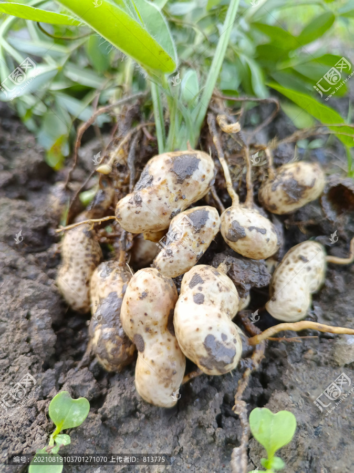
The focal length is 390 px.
What's the z-distance of the soil-covered peanut at (153, 336) from the camera in mm? Number only.
103
What distance separates the broken stem at (222, 158) from the camera in mm? Number only.
118
Check whether the distance from the camera to the plant stem at (158, 116) exceeds 50 mm. (Y/N)
Y
Depth reading at the clod of dirt at (243, 272) in mm? Number only.
109
More than 50 mm between the camera and the cluster of peanut pod? (Y/N)
Y
